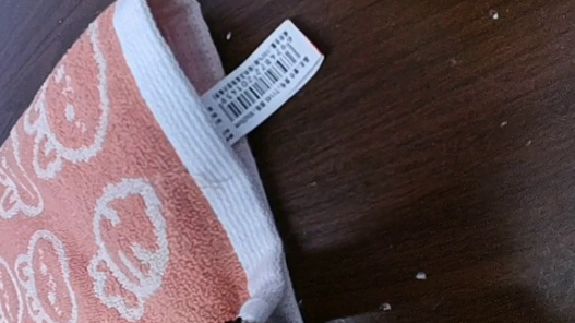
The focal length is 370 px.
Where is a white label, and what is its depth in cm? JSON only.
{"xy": [285, 61], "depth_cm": 9.6}
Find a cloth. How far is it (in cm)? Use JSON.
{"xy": [112, 234], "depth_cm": 11.4}
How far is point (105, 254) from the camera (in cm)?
11.9
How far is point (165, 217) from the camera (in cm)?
10.1
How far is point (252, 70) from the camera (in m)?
0.099
